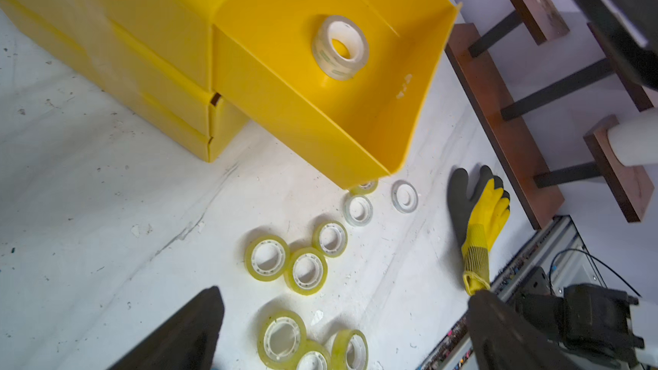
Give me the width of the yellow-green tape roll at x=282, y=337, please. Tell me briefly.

5cm

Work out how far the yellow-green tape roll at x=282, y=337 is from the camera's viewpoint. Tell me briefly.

Estimated at 28cm.

